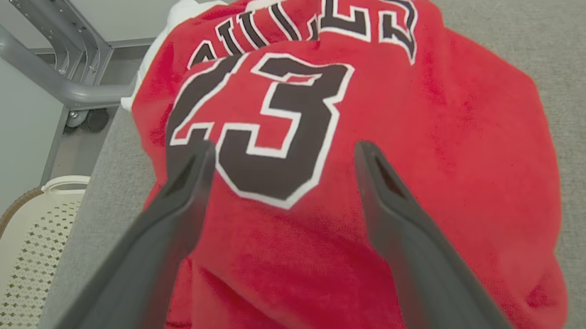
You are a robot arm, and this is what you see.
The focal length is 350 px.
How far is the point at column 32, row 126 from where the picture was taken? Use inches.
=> 20.3 in
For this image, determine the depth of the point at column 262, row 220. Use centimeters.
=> 12.8 cm
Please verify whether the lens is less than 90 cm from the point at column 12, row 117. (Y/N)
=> Y
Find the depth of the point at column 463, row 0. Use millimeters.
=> 253 mm
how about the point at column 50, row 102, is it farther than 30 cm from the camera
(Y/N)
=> Y
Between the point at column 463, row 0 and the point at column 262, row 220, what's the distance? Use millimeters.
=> 236 mm
